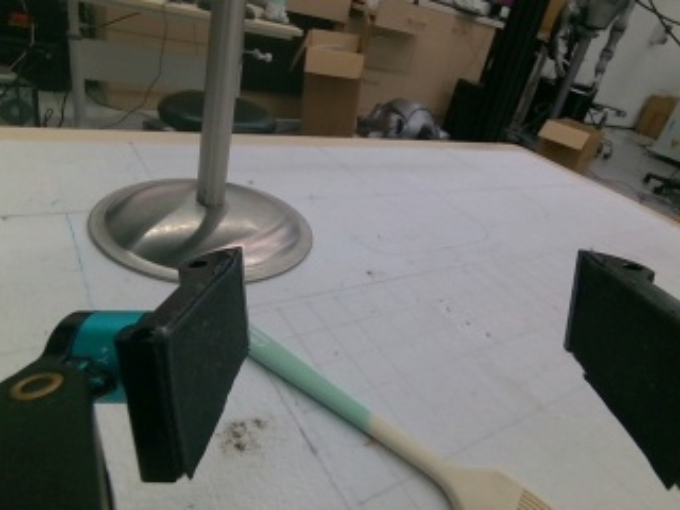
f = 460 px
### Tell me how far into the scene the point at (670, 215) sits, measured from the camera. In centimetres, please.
Roughly 284.6 cm from the viewpoint.

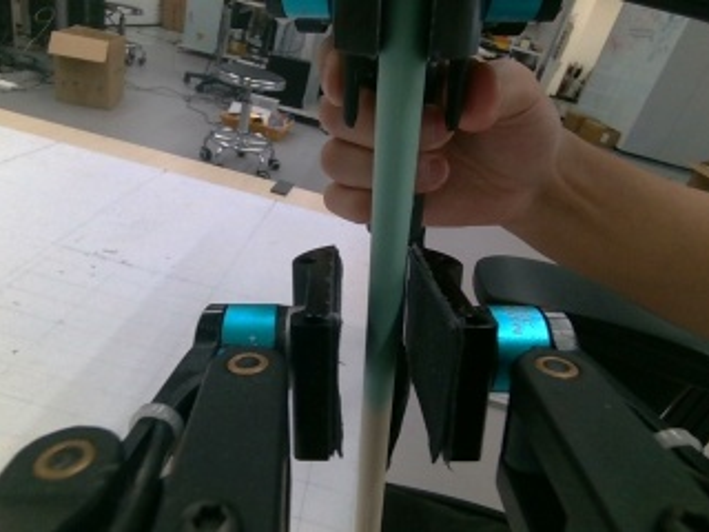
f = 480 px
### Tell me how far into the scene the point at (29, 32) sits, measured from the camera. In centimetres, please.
Roughly 299.7 cm from the viewpoint.

